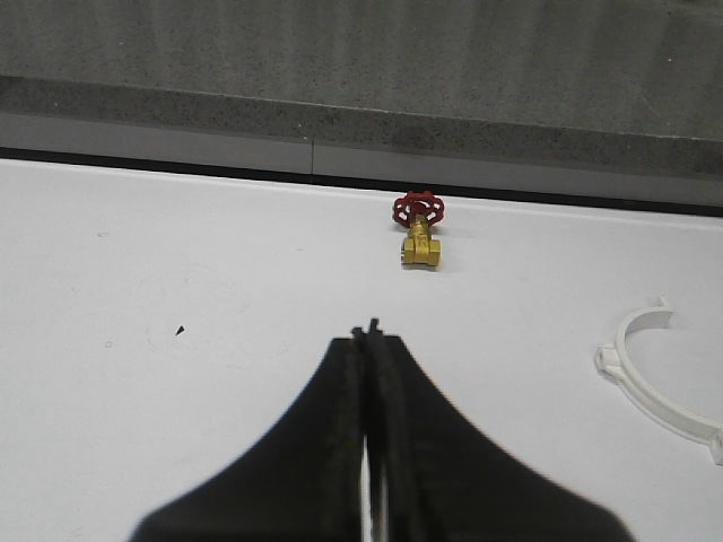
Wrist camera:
Q1. Estimate how far point 25,426 lies from point 44,55 in the physical scene.
[A] 60 cm [B] 41 cm
A1. B

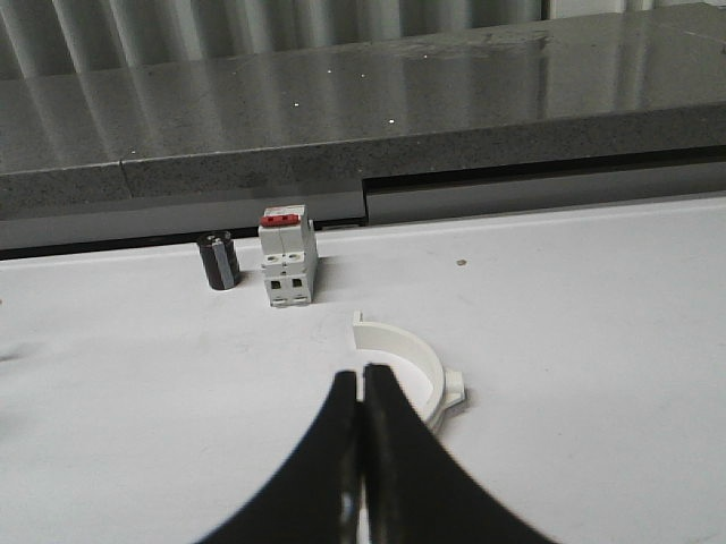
Q2. Estimate how far point 302,501 lies from point 269,288 in the physical scene.
[A] 125 cm [B] 22 cm [C] 70 cm [D] 39 cm
A2. D

